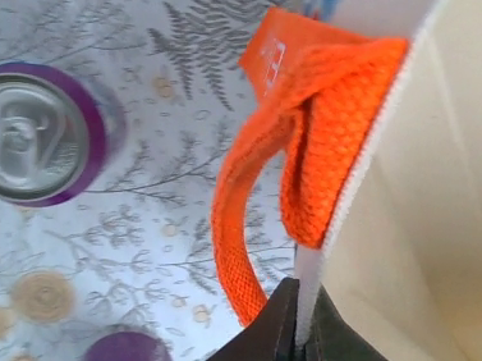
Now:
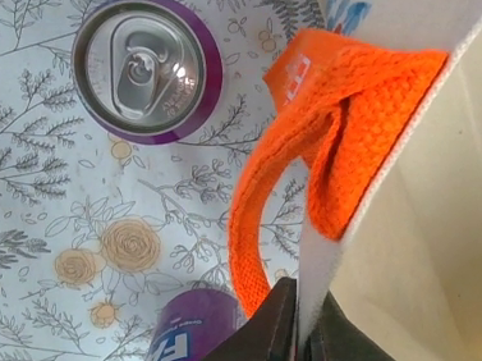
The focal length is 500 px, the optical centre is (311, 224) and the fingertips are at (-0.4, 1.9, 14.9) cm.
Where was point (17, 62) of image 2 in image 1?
out of view
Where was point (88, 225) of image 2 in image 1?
out of view
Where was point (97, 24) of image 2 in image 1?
out of view
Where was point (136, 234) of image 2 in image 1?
[48, 285]
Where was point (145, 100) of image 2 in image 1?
[27, 167]
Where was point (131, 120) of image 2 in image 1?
[15, 187]
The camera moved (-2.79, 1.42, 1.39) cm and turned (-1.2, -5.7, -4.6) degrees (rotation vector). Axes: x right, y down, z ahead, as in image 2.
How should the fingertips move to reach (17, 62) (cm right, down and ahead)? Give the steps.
Same point in image 1: out of view, so can't triangulate
Estimated depth ≈ 30.2 cm
Right of the camera ≈ -18.0 cm
Down from the camera ≈ -10.0 cm
Offset = (right, down, depth) - fingertips = (-18.0, -10.0, 30.2) - (-0.4, 1.9, 14.9) = (-17.6, -11.9, 15.3) cm
Would the fingertips close on that exact spot? no
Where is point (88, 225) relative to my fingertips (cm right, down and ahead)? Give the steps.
Same point in image 1: out of view, so can't triangulate
Estimated depth ≈ 33.4 cm
Right of the camera = (x - centre x) · depth / focal length = (88 - 311) · 33.4 / 500 = -14.9 cm
Down from the camera = (y - centre y) · depth / focal length = (225 - 224) · 33.4 / 500 = 0.1 cm
Offset = (right, down, depth) - fingertips = (-14.9, 0.1, 33.4) - (-0.4, 1.9, 14.9) = (-14.5, -1.8, 18.5) cm
Would the fingertips close on that exact spot? no
